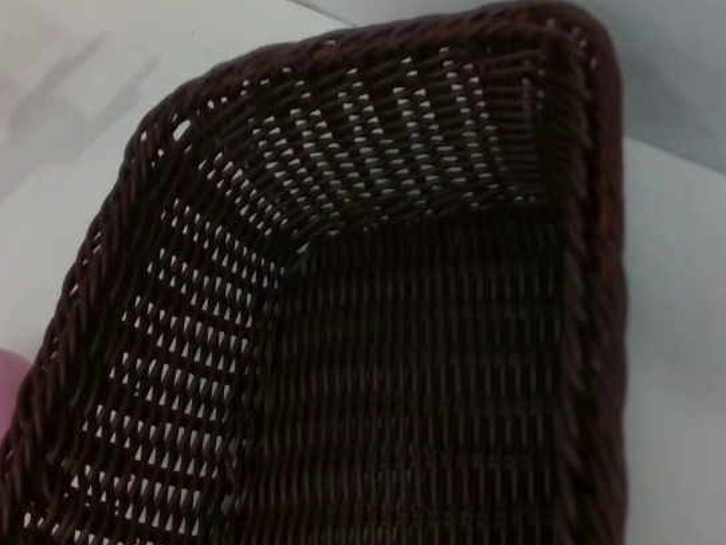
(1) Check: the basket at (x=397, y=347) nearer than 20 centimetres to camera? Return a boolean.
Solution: false
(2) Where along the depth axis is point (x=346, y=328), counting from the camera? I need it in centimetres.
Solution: 43.4 centimetres
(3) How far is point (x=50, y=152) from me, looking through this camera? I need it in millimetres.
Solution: 613 millimetres
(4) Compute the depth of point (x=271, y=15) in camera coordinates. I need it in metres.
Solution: 0.590 metres
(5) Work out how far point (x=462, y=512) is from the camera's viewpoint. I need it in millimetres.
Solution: 361 millimetres
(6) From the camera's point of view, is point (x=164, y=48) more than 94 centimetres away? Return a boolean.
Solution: false
